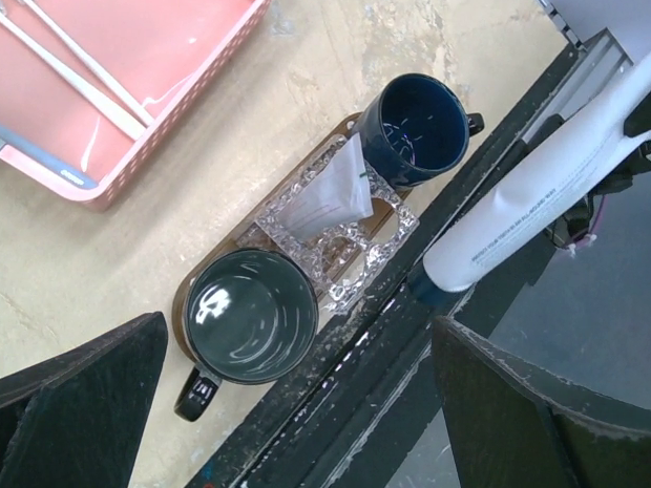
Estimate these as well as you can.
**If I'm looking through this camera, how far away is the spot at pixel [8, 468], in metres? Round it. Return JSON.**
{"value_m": 0.07}

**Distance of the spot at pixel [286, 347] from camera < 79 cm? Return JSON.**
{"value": true}

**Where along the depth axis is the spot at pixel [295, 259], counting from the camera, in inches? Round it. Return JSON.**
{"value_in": 13}

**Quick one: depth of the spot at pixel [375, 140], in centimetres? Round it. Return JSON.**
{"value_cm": 38}

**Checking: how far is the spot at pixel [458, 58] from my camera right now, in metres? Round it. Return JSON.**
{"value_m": 0.56}

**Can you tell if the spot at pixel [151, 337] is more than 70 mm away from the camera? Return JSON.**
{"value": true}

